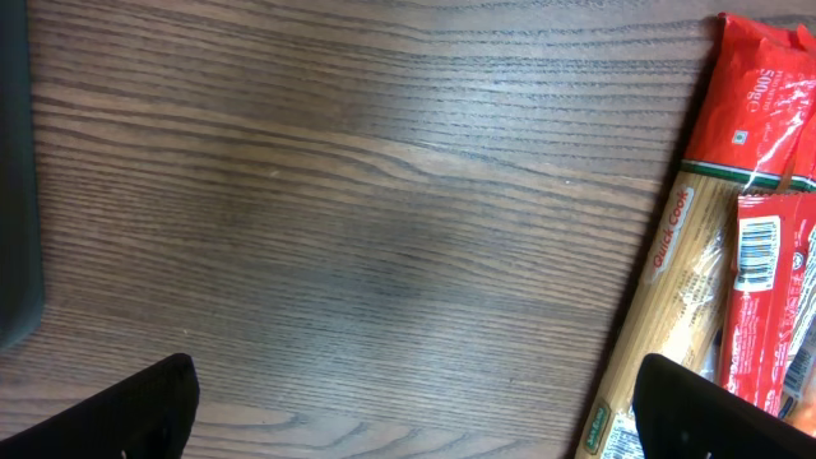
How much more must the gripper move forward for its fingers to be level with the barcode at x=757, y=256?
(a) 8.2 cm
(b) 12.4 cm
a
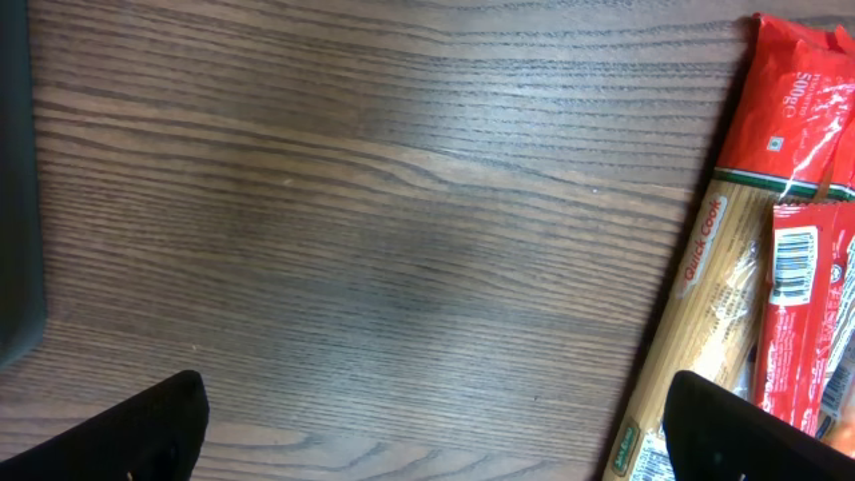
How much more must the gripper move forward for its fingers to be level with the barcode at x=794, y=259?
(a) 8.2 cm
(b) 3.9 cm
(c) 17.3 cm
a
